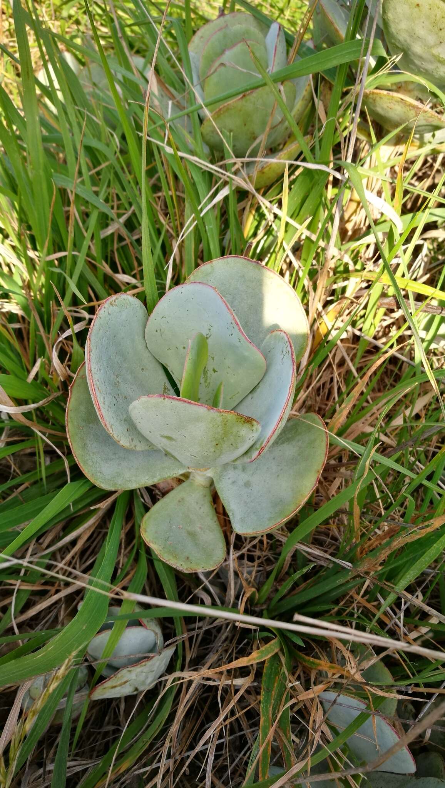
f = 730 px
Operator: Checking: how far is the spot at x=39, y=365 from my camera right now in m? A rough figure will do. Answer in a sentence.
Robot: In this image, the depth of the spot at x=39, y=365 is roughly 0.53 m.
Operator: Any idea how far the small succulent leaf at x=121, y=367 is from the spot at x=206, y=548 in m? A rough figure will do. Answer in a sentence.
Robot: Between the small succulent leaf at x=121, y=367 and the spot at x=206, y=548, the distance is 0.13 m.
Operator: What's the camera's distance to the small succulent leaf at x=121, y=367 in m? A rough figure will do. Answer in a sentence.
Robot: Measured from the camera, the small succulent leaf at x=121, y=367 is 0.48 m away.
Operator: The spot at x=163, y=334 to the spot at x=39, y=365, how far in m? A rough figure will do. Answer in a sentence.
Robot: The segment joining the spot at x=163, y=334 and the spot at x=39, y=365 has a length of 0.11 m.
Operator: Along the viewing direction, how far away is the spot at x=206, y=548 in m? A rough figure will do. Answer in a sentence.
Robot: Looking through the camera, the spot at x=206, y=548 is about 0.48 m away.
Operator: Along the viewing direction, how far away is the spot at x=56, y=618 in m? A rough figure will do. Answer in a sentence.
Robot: The z-distance from the camera to the spot at x=56, y=618 is 0.53 m.
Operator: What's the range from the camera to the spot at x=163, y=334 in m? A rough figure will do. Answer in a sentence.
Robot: The depth of the spot at x=163, y=334 is 0.48 m.
